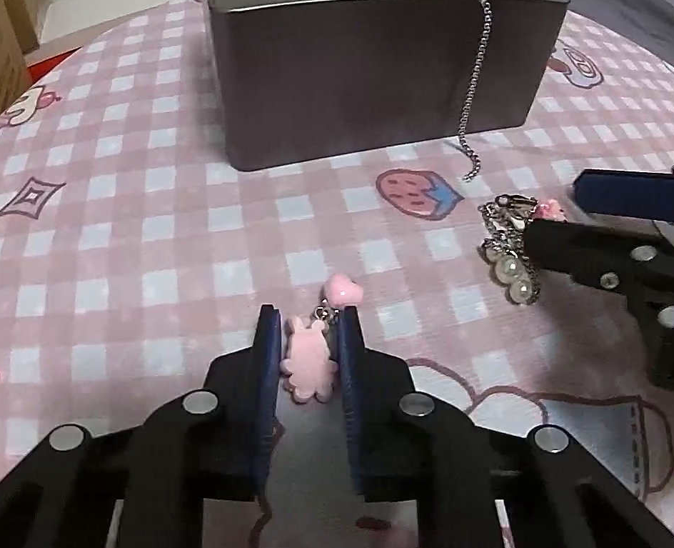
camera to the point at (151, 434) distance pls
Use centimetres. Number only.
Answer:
7.0
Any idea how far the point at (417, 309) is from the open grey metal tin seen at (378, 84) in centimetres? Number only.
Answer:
7.8
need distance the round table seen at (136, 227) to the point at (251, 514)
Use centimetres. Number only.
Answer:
10.2
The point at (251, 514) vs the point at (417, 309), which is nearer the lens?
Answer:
point at (251, 514)
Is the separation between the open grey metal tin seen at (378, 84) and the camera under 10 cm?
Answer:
No
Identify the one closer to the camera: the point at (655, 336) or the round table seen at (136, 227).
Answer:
point at (655, 336)
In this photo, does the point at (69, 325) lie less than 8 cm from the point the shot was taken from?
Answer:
No
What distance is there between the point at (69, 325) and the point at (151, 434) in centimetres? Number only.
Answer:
7.5
